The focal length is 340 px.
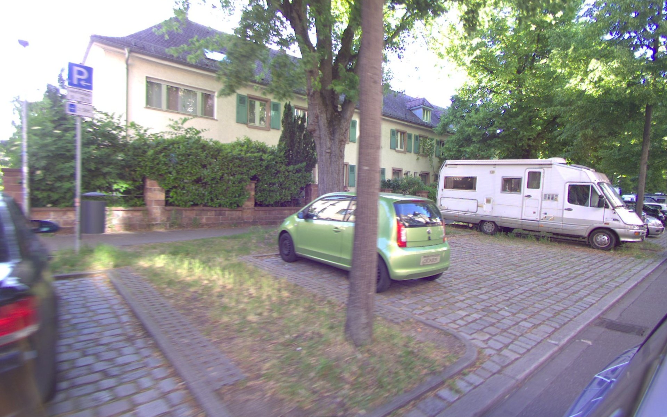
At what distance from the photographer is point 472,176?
50.8 ft

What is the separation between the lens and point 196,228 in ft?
36.5

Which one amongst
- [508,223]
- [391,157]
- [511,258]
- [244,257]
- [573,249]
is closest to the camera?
[244,257]

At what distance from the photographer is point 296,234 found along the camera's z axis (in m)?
6.74

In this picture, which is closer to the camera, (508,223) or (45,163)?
(45,163)

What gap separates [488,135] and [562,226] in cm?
1007

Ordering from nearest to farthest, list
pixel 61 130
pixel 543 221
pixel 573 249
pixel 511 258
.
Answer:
1. pixel 511 258
2. pixel 61 130
3. pixel 573 249
4. pixel 543 221

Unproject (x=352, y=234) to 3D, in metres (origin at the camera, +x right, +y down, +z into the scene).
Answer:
(0.38, 0.46, 5.56)

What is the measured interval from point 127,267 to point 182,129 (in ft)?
25.2

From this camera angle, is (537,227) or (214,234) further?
(537,227)

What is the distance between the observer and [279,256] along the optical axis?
7.46 meters

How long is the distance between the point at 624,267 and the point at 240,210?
36.6ft

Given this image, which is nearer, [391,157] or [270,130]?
[270,130]

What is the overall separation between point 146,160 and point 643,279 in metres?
12.8

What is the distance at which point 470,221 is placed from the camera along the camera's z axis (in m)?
14.3

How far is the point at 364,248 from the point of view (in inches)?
215

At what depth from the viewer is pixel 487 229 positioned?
557 inches

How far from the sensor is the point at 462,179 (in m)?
15.8

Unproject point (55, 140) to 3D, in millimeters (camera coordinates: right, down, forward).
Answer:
(-7281, -1628, 9182)

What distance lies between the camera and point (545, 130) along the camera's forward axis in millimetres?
21233

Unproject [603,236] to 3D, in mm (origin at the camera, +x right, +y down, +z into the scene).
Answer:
(8805, 982, 11067)

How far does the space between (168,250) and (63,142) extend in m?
4.66

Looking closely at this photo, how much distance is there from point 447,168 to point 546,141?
28.8ft
